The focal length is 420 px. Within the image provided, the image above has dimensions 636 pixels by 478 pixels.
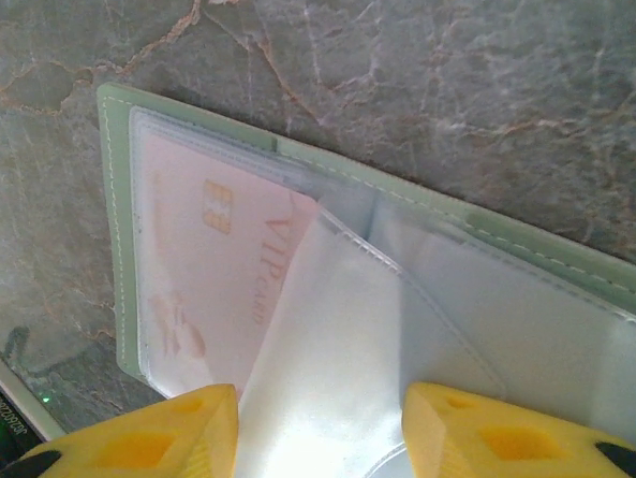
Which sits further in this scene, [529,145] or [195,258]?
[195,258]

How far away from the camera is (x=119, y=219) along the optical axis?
5.09 inches

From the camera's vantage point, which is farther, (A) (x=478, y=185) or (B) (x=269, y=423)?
(B) (x=269, y=423)

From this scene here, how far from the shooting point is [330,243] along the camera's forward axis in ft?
0.29

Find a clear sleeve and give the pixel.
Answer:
(338, 310)

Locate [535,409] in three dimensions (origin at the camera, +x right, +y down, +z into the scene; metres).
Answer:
(0.040, 0.032, 0.076)

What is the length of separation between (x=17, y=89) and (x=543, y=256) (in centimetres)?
18.9

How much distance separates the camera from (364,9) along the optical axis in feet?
0.25

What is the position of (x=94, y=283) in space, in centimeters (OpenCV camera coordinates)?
(-9.1, 1.8, 17.1)

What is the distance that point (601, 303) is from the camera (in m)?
0.07

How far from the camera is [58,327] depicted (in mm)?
208

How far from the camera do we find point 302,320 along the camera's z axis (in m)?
0.10

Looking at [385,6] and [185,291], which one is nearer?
[385,6]

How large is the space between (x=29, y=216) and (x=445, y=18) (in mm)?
195

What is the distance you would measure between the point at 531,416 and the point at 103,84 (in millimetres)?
141

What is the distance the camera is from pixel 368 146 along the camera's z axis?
0.276 ft

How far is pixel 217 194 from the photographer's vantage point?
0.325ft

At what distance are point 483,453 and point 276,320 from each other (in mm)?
55
